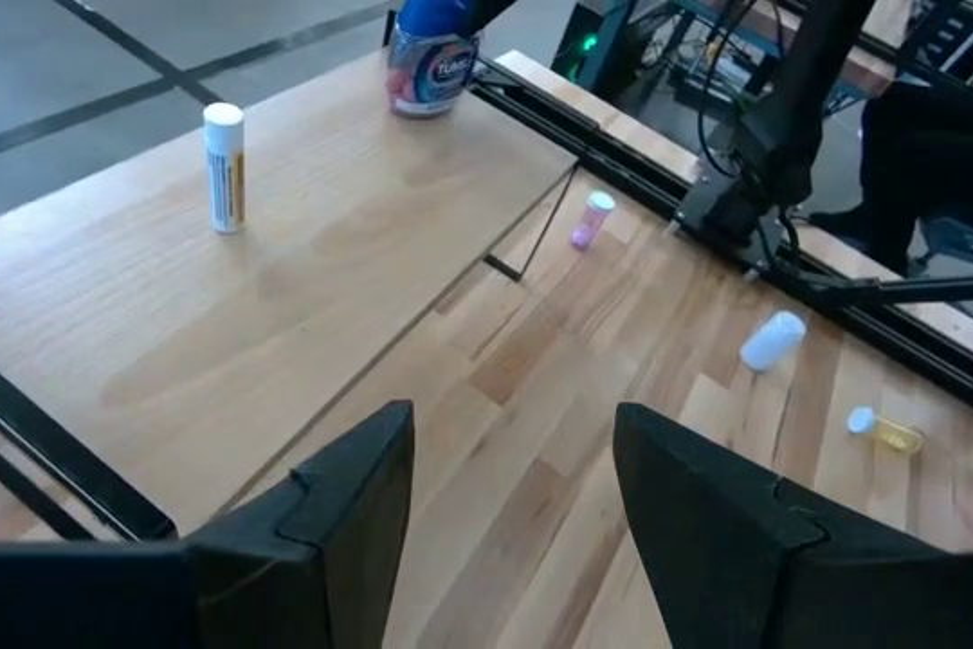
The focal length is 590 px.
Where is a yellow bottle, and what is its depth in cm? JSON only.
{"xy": [903, 438], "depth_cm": 57.9}
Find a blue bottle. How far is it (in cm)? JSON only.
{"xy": [429, 51], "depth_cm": 42.2}
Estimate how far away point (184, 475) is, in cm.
24.4
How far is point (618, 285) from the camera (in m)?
0.62
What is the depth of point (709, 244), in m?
0.70
